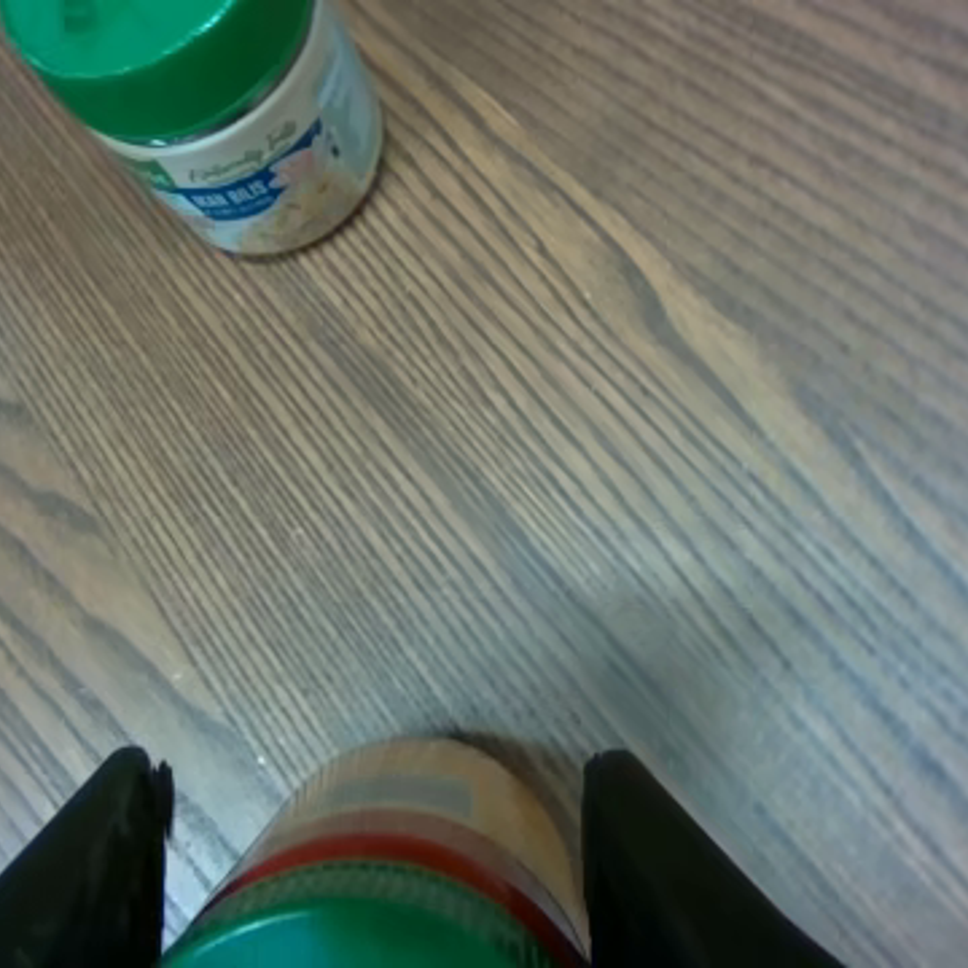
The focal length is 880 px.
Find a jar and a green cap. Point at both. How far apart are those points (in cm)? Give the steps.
Jar: at (213, 84), depth ~ 18.4 cm
Green cap: at (154, 68), depth ~ 17.6 cm
Offset across the image ~ 1.0 cm
Depth offset = 18.4 - 17.6 = 0.8 cm
Distance = sqrt(offset across the image**2 + depth offset**2) = sqrt(1.0**2 + 0.8**2) = 1.3 cm
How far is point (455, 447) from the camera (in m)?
0.228
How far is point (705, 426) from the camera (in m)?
0.212
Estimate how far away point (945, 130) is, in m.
0.213
